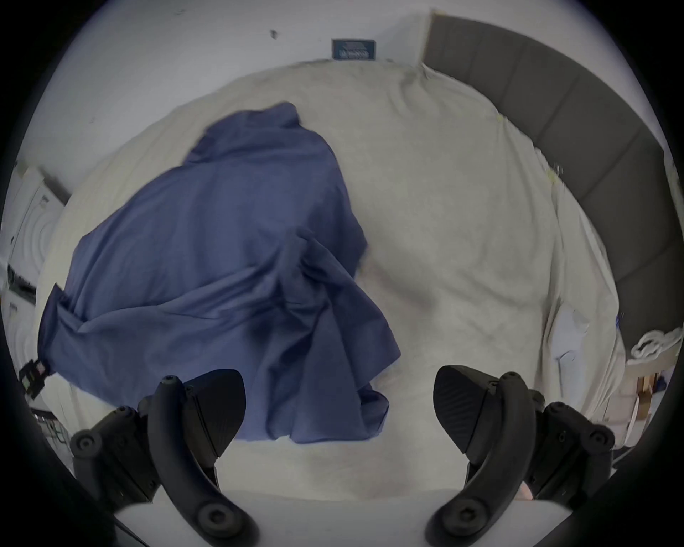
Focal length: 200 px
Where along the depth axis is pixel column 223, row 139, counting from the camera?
23.2 centimeters
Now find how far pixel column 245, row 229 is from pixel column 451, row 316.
21.4 centimeters
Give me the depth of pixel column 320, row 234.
18.2 centimeters
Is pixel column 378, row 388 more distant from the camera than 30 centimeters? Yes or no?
No
